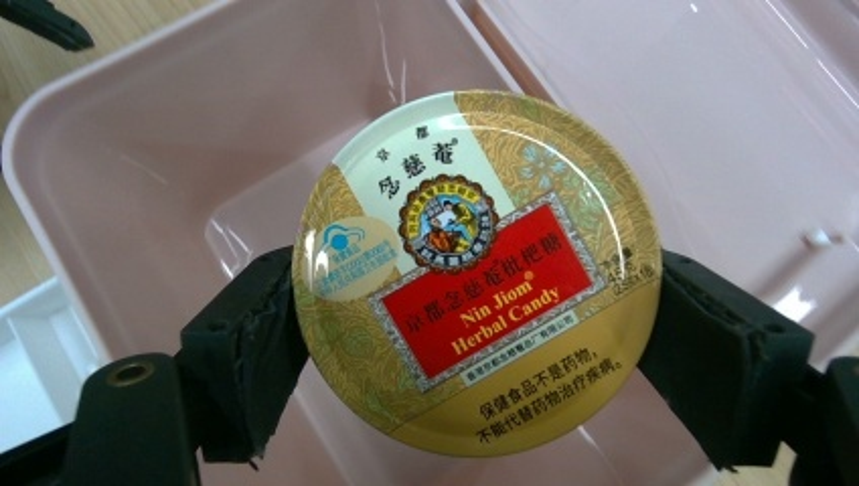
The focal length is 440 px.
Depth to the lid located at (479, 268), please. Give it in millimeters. Its depth is about 77 mm.
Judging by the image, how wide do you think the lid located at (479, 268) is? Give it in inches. roughly 2.6 in
